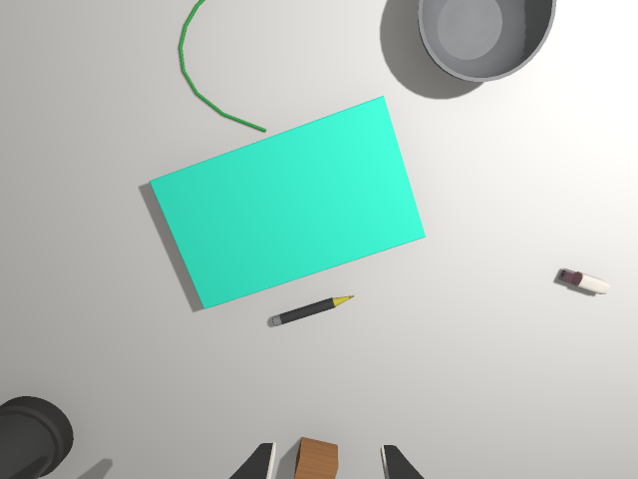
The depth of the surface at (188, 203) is 14 inches.
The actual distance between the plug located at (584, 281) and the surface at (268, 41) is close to 15 inches.
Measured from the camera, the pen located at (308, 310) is 15 inches away.
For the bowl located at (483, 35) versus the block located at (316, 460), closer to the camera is the bowl.
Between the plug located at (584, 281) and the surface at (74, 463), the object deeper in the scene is the surface at (74, 463).
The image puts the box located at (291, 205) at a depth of 14 inches.
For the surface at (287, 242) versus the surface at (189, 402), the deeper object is the surface at (189, 402).
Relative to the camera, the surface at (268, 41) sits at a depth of 14 inches.
